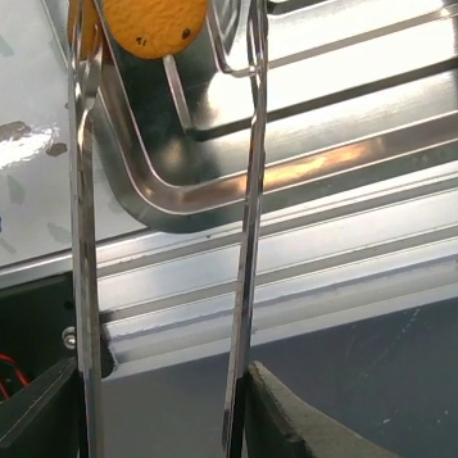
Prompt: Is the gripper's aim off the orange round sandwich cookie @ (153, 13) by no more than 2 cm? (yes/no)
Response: no

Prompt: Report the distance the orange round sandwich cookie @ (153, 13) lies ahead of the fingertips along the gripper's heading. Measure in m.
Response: 0.141 m ahead.

